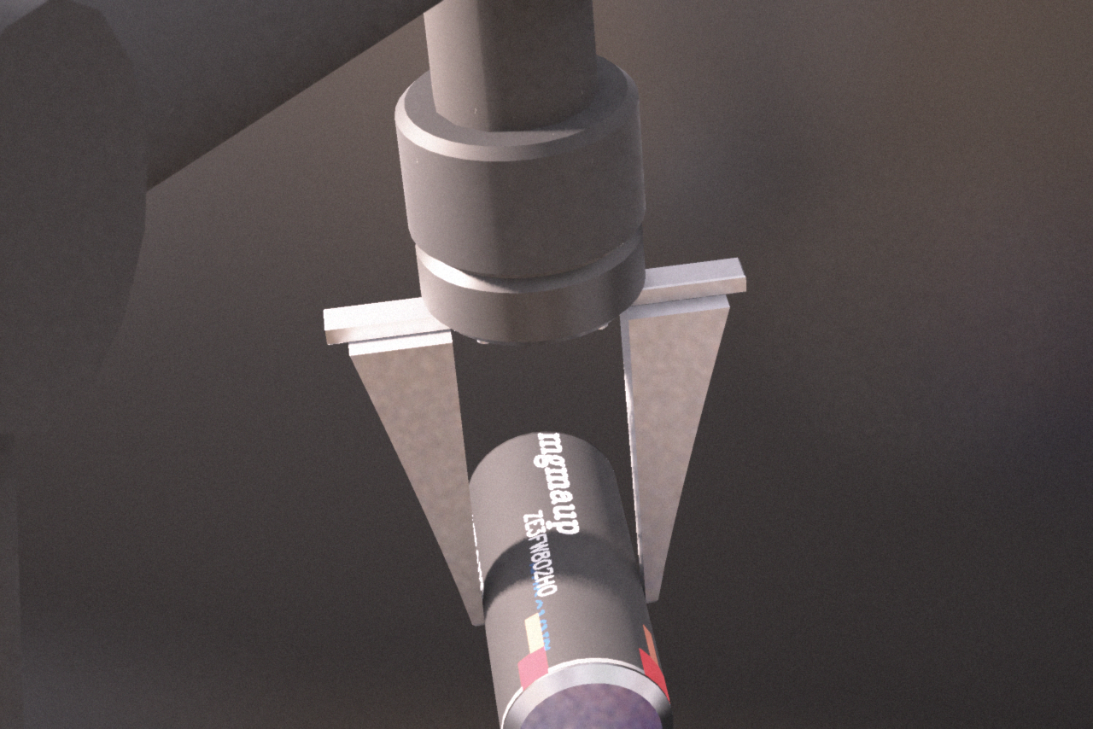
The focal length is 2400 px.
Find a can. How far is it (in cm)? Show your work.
Location: (563, 591)
Endpoints: (481, 598), (638, 575)
Size in the image = √((638 − 481)² + (598 − 575)²) = 159 px
Actual size ≈ 5.2 cm
Depth = focal length × actual size ÷ size in the image = 2400 × 5.2 ÷ 159 = 78.5 cm
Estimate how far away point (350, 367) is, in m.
1.016
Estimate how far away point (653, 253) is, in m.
0.962
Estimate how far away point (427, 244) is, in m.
0.692
